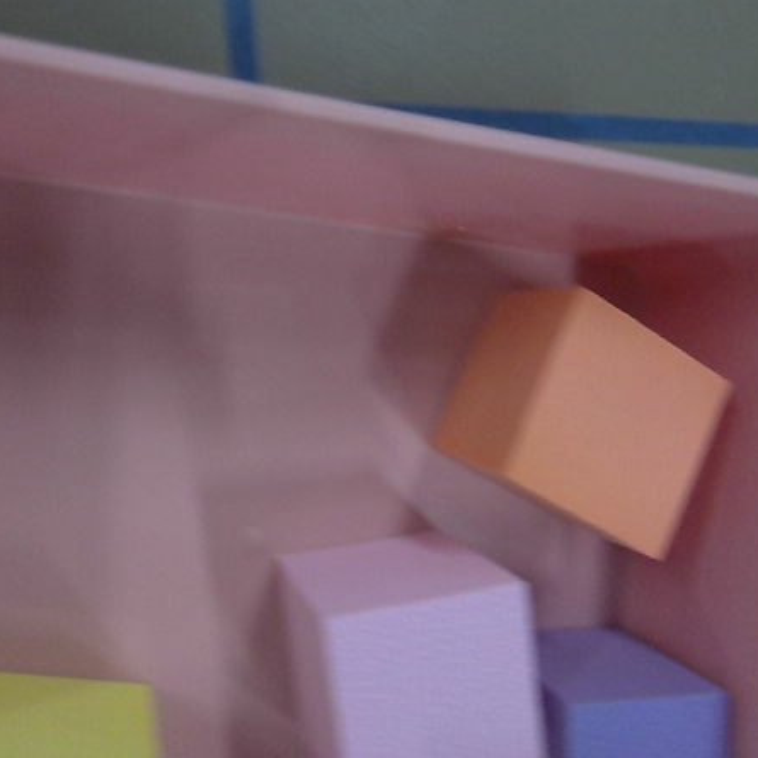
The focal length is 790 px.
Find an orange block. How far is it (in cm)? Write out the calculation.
Position in the image: (574, 407)
Edge pixels: (474, 350), (700, 466)
Span in the image = sqrt((700 - 474)^2 + (466 - 350)^2) = 254 px
Real span: about 8.3 cm
Depth = focal length * real span / span in the image = 790 * 8.3 / 254 = 25.8 cm
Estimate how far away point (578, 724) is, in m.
0.245
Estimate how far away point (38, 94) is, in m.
0.177
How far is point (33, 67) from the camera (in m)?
0.162
